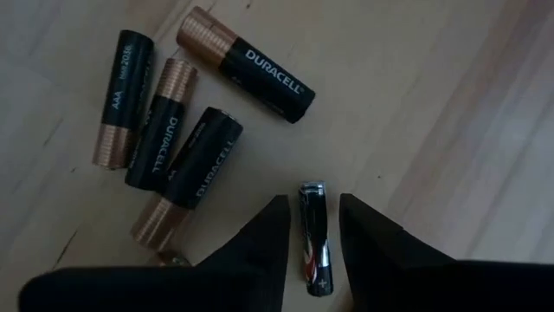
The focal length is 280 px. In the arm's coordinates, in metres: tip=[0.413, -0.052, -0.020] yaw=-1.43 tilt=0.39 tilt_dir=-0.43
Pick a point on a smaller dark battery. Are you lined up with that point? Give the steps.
Smaller dark battery: at (313, 216)
Spot straight below the gripper: (305, 205)
Offset right in the picture: about 0.002 m
Offset up in the picture: about -0.002 m
Picture right, in the arm's axes = (cos(yaw), sin(yaw)) = (cos(-1.43), sin(-1.43)) = (0.140, -0.990)
Picture up, in the arm's axes = (-sin(yaw), cos(yaw)) = (0.990, 0.140)
Move = offset right * picture right + offset up * picture up = 0.002 * (0.140, -0.990) + (-0.002) * (0.990, 0.140) = (-0.002, -0.002) m
New position = tip + move = (0.413, -0.052) + (-0.002, -0.002) = (0.411, -0.054) m
Distance to move = sqrt((-0.002)^2 + (-0.002)^2) = 0.003 m
Lined up (within 0.02 m)? 0.003 < 0.02, so yes
